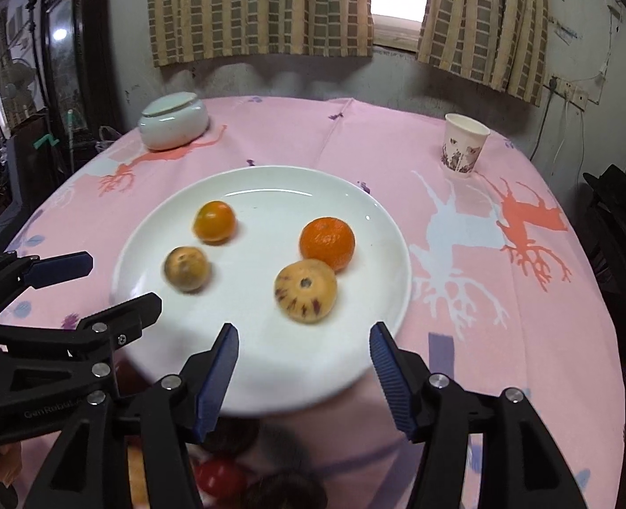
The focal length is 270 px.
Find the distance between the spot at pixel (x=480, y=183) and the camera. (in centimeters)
34.6 centimetres.

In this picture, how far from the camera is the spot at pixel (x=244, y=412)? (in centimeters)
13.3 centimetres.

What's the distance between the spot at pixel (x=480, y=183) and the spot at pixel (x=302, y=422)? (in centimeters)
39.0 centimetres.

